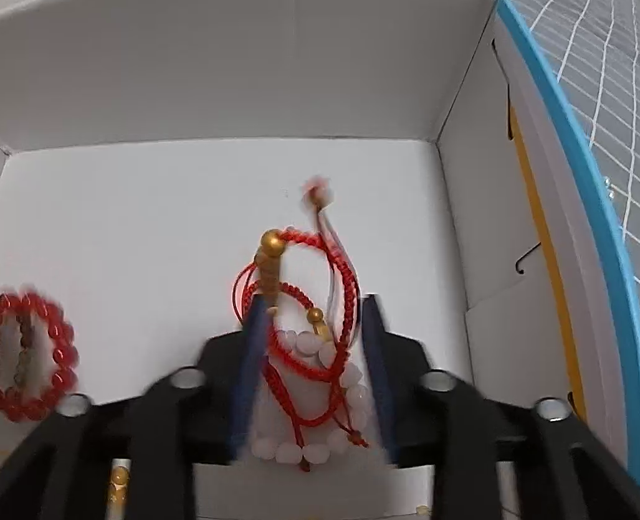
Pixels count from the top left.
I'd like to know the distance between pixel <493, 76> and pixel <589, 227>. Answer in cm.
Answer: 9.0 cm
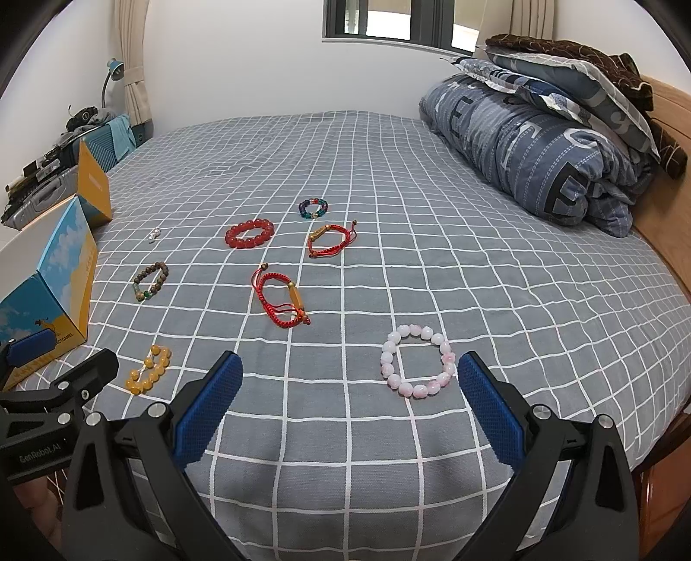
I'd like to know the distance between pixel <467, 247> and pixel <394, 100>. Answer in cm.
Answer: 100.3 cm
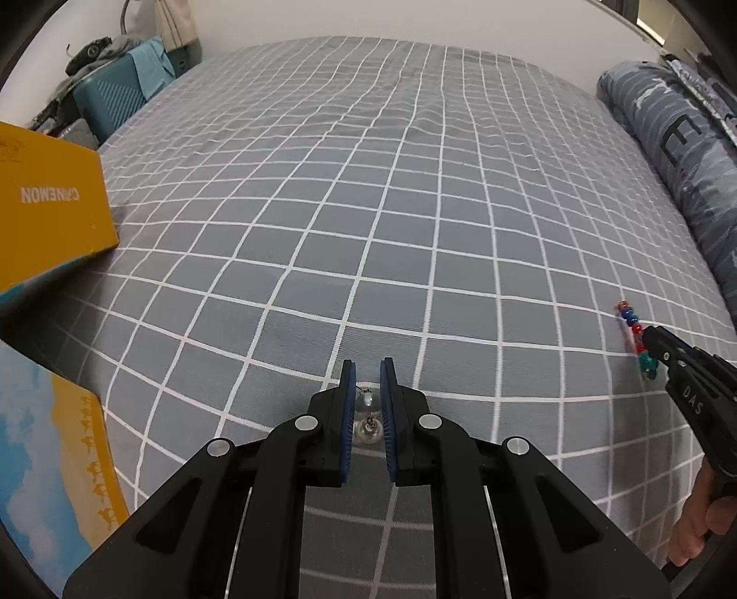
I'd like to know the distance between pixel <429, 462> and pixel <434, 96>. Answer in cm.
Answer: 56.1 cm
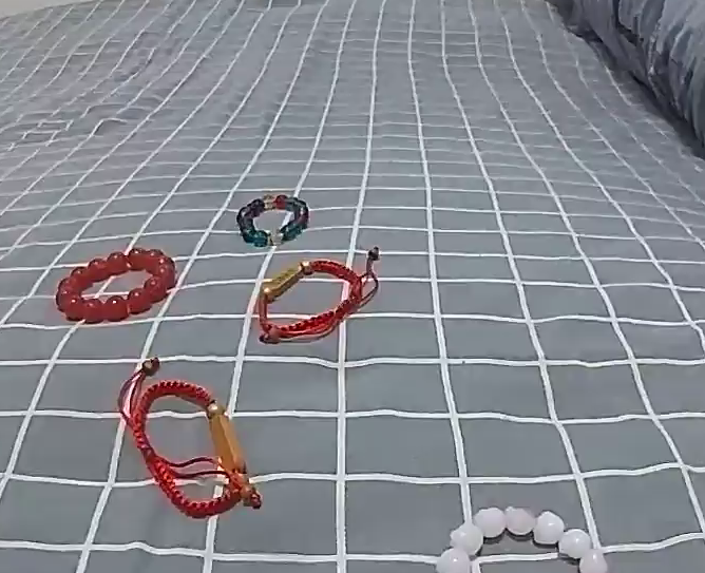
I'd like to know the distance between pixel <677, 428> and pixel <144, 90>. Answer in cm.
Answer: 74.2 cm
